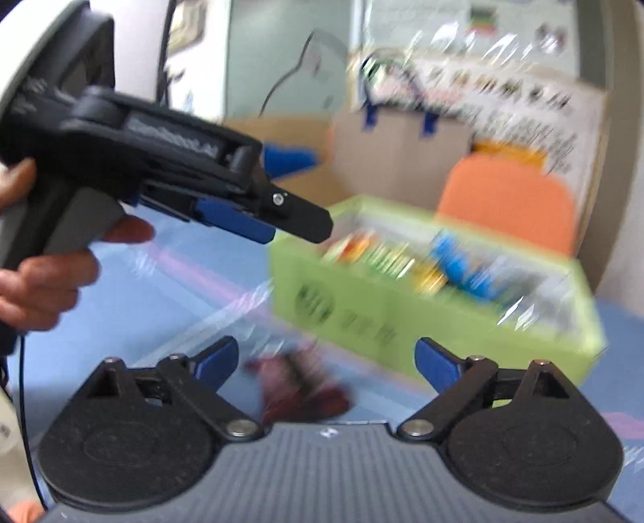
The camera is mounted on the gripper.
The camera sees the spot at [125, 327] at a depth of 270 mm.
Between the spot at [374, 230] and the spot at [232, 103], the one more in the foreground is the spot at [374, 230].
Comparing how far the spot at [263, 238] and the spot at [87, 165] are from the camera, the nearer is the spot at [87, 165].
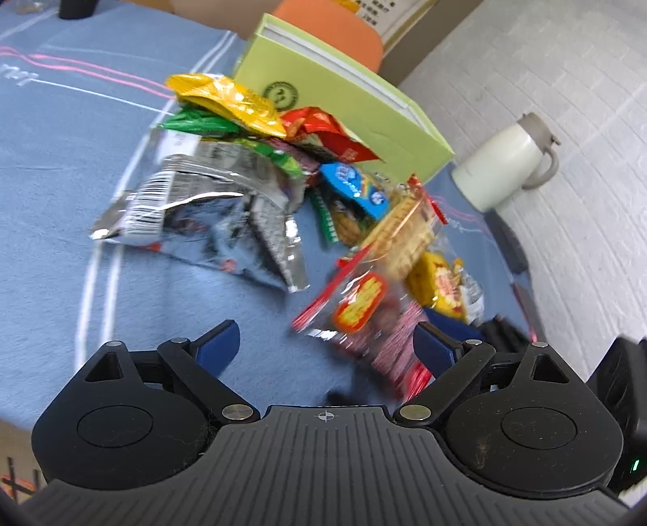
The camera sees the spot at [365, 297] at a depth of 182 mm.
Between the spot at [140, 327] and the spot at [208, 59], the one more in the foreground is the spot at [140, 327].
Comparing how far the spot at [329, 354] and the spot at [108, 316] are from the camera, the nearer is the spot at [108, 316].
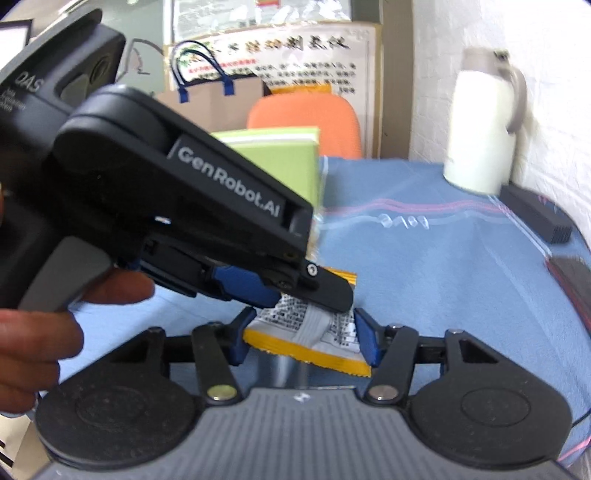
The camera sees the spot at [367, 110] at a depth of 1057 mm.
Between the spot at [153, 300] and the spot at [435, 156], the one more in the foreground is the spot at [153, 300].
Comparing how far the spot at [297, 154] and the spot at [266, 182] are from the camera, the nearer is the spot at [266, 182].
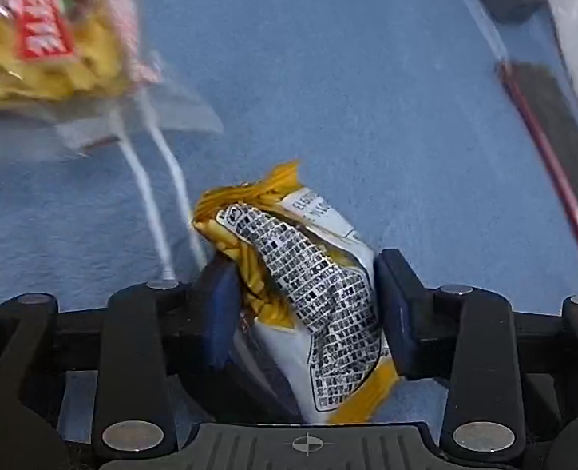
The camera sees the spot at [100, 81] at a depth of 168 mm.
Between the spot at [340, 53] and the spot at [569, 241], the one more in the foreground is the spot at [340, 53].
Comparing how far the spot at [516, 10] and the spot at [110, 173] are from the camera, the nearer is the spot at [110, 173].
